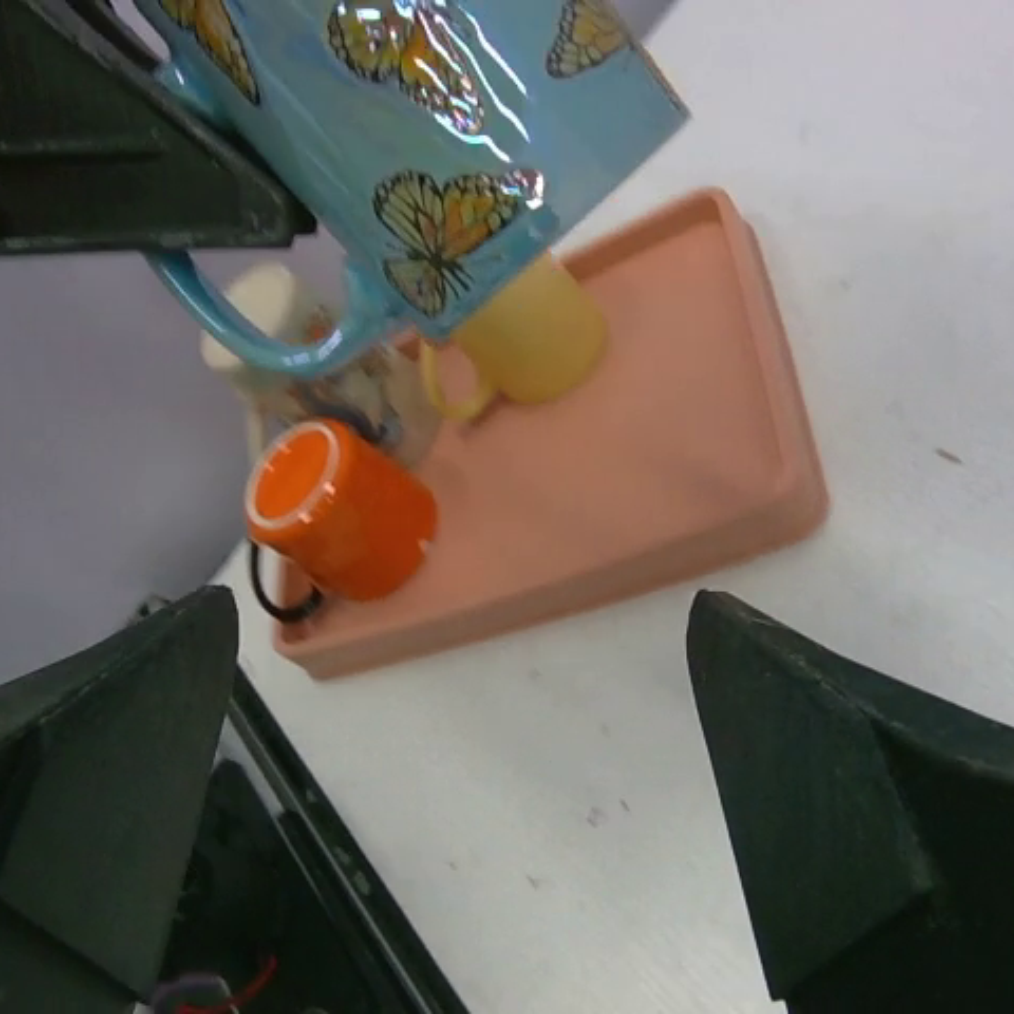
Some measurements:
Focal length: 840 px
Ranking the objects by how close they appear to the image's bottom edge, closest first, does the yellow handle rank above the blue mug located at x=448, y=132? yes
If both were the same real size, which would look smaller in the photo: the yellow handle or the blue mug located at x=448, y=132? the yellow handle
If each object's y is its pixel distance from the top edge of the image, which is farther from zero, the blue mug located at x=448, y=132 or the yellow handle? the yellow handle
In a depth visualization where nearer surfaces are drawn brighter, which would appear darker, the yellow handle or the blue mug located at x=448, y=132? the yellow handle
